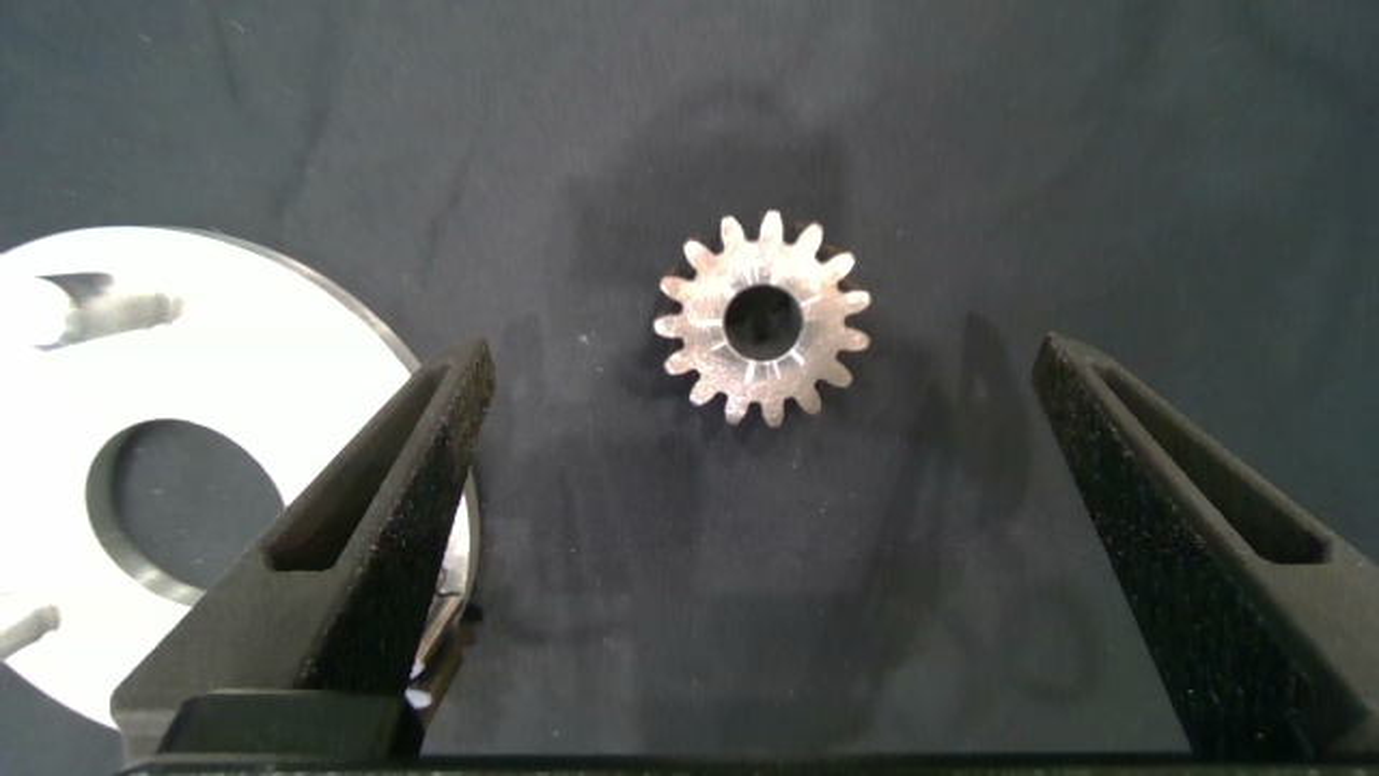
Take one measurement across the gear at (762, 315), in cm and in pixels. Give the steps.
Actual span ≈ 3.9 cm
Edges: (762, 218), (762, 417)
Apparent span = 417 - 218 = 199 px
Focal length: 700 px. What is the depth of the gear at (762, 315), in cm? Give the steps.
Depth = focal length * actual span / apparent span = 700 * 3.9 / 199 = 13.7 cm
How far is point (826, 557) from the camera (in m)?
0.175
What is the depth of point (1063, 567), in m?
0.174
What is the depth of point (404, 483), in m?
0.089
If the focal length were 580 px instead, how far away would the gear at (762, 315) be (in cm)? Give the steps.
Depth = focal length * actual span / apparent span = 580 * 3.9 / 199 = 11.4 cm
